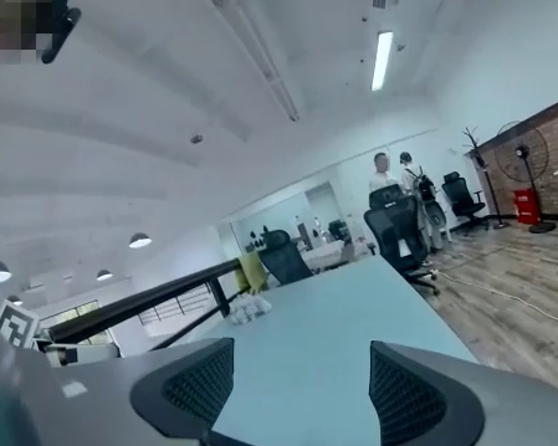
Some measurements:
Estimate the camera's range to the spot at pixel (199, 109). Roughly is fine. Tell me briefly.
The range from the camera to the spot at pixel (199, 109) is 2.9 metres.
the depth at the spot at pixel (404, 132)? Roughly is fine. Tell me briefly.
The z-distance from the camera to the spot at pixel (404, 132) is 3.1 metres.
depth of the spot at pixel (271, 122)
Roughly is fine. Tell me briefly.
From the lens, the spot at pixel (271, 122) is about 3.8 metres away.
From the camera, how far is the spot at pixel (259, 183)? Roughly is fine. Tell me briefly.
The estimated depth of the spot at pixel (259, 183) from the camera is 4.2 metres.
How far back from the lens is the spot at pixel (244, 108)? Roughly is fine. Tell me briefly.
The z-distance from the camera to the spot at pixel (244, 108) is 3.2 metres.
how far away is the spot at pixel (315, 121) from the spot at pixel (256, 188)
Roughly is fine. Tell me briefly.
Going straight from the spot at pixel (256, 188) to the spot at pixel (315, 121) covers 1.9 metres.
